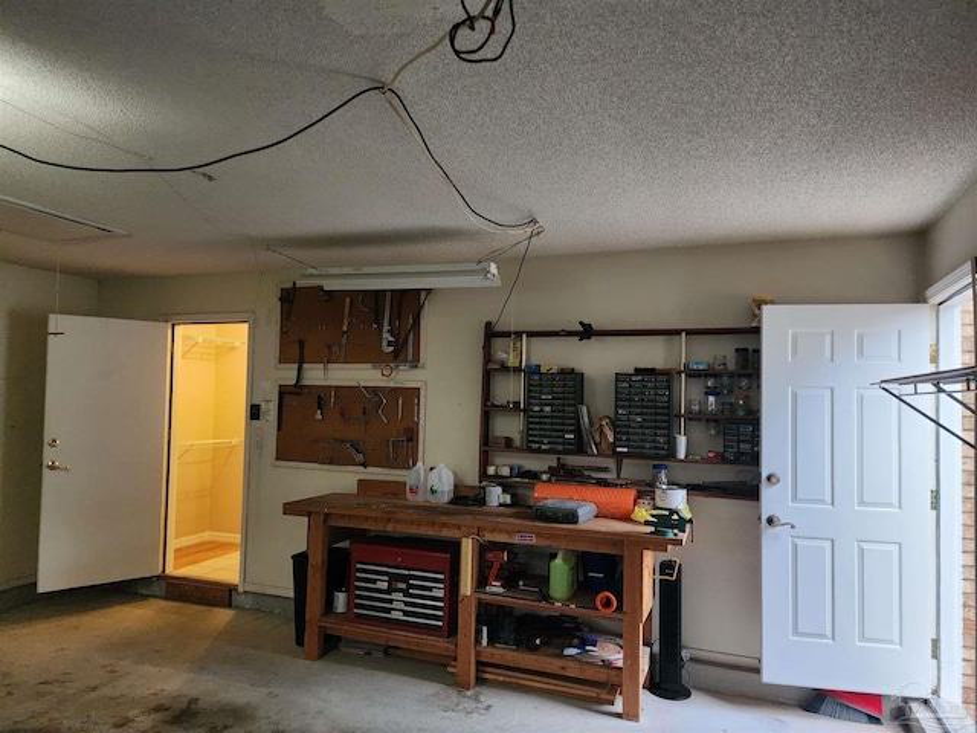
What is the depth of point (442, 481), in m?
3.709
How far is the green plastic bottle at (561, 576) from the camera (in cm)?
315.8
